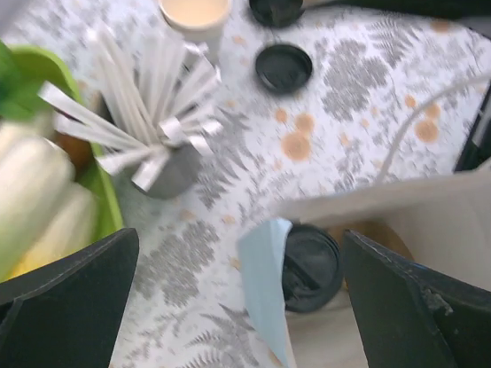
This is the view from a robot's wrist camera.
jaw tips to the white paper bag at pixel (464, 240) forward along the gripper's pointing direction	100 millimeters
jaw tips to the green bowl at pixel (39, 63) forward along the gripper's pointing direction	336 millimeters
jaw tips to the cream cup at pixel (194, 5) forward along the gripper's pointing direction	371 millimeters
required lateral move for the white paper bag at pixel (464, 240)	Right
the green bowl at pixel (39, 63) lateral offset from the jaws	Left 265 millimeters
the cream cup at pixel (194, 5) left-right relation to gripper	Left
